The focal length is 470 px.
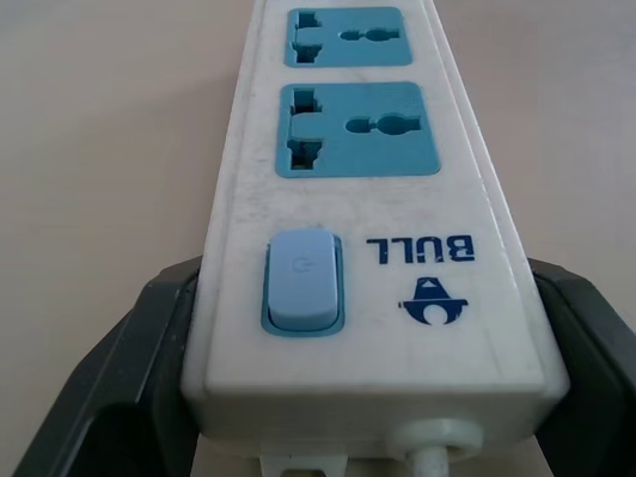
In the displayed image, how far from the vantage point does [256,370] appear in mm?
65

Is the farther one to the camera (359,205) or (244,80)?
(244,80)

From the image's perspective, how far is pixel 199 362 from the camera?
0.221 feet

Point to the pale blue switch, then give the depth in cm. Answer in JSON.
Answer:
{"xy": [303, 283], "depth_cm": 7.1}

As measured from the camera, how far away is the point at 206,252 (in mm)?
79

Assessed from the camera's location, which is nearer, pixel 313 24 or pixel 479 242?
pixel 479 242

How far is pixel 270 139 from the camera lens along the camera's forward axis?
0.316 ft

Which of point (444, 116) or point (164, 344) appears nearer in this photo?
point (164, 344)

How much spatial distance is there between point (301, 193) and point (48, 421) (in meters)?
0.052

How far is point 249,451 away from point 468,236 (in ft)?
0.166

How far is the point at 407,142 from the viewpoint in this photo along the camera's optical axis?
3.73 inches

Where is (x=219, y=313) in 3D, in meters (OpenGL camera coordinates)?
(-0.015, -0.011, -0.071)

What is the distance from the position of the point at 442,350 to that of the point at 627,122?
129mm

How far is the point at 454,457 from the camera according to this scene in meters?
0.072

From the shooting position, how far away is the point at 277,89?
0.352 ft

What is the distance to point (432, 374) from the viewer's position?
0.214 feet

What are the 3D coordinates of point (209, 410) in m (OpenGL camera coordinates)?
(-0.015, -0.025, -0.067)

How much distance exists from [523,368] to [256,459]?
53mm
